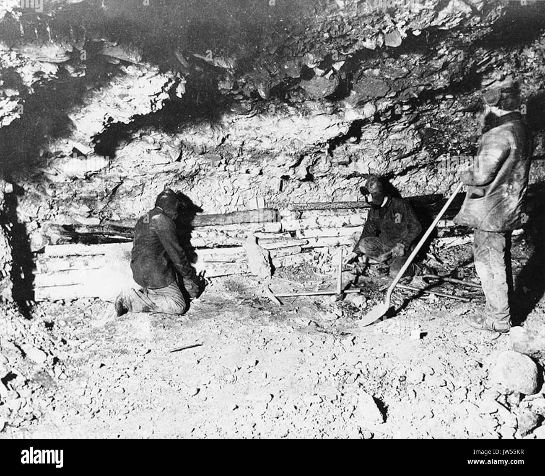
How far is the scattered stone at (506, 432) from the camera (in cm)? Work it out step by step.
Edges: (497, 431), (516, 431)
True size: about 13.4 cm
Apparent size = 516 - 497 = 19 px
Focal length: about 380 px
Depth = focal length * true size / apparent size = 380 * 13.4 / 19 = 268.0 cm
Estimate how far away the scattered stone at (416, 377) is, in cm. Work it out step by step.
Edges: (406, 376), (424, 376)
True size: about 15.8 cm
Apparent size = 424 - 406 = 18 px
Depth = focal length * true size / apparent size = 380 * 15.8 / 18 = 333.6 cm
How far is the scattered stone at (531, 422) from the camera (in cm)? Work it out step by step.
Edges: (522, 411), (522, 437)
True size: about 19.8 cm
Apparent size = 437 - 411 = 26 px
Depth = focal length * true size / apparent size = 380 * 19.8 / 26 = 289.4 cm
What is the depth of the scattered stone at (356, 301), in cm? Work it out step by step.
Edges: (345, 296), (366, 305)
True size: about 29.0 cm
Apparent size = sqrt((366 - 345)^2 + (305 - 296)^2) = 23 px
Depth = focal length * true size / apparent size = 380 * 29.0 / 23 = 479.1 cm
